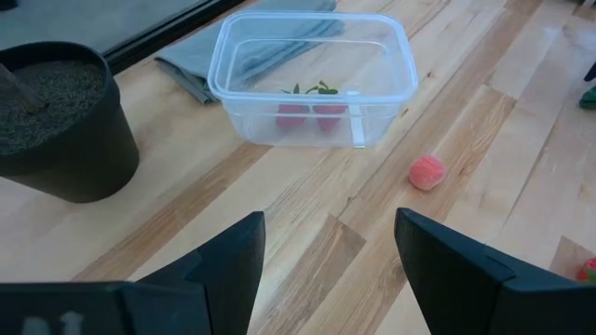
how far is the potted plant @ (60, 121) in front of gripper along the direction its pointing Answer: 12.7 centimeters
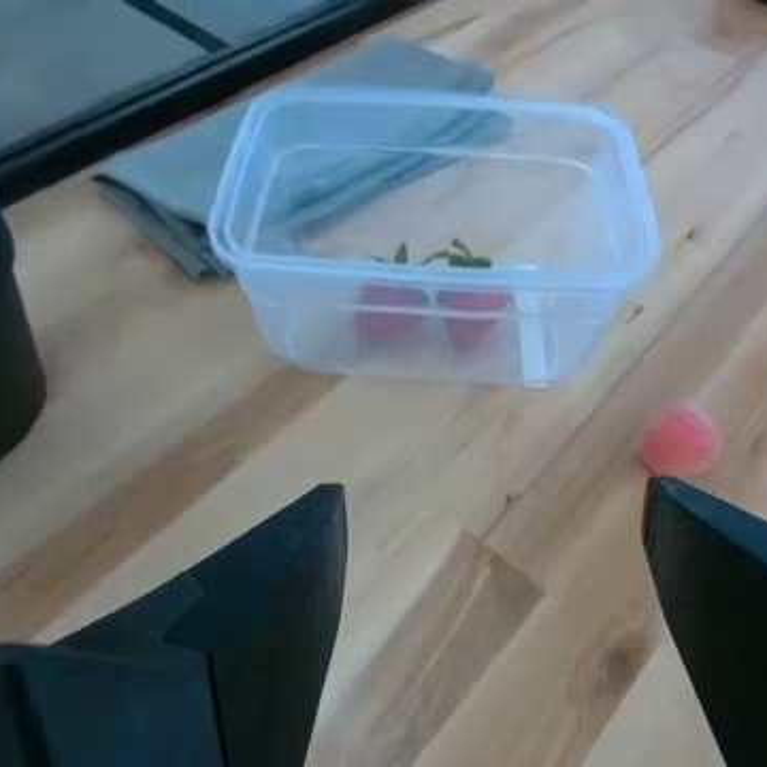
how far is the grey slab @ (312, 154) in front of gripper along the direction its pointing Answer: 26.5 centimeters
